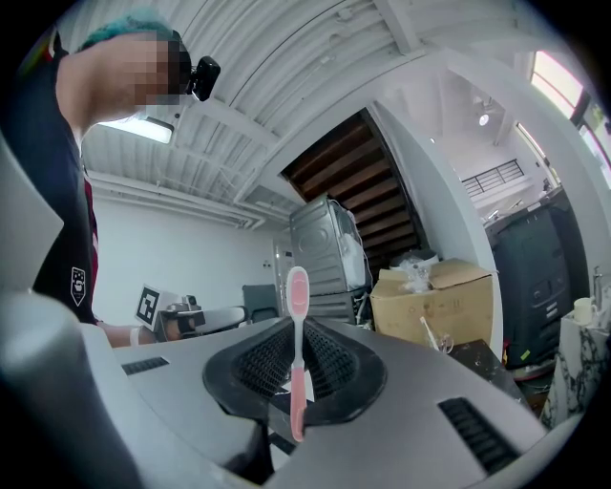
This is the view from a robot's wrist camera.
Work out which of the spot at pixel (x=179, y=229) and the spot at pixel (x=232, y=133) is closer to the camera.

spot at pixel (x=232, y=133)

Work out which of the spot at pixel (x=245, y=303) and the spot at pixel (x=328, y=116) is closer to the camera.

spot at pixel (x=328, y=116)

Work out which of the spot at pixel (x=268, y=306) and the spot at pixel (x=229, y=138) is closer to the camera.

spot at pixel (x=229, y=138)

